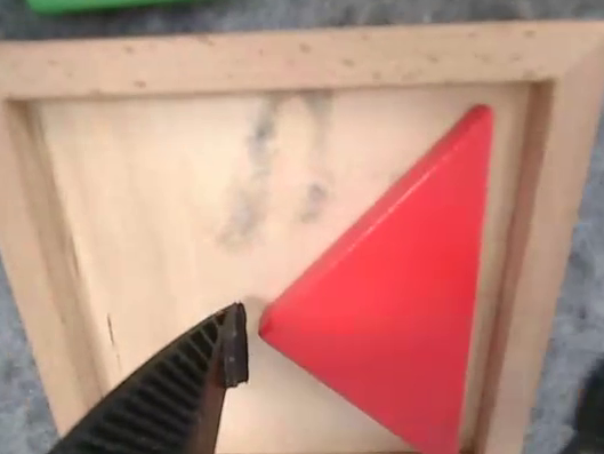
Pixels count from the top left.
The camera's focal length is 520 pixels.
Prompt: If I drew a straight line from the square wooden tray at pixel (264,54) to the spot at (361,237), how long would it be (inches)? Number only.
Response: 1.8

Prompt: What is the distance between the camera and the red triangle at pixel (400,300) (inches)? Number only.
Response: 5.1

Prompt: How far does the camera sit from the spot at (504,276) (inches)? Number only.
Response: 5.4

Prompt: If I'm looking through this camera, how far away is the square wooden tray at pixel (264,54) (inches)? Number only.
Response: 4.3

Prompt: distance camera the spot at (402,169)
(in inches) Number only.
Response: 5.0

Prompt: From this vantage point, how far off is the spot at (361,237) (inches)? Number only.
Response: 4.8

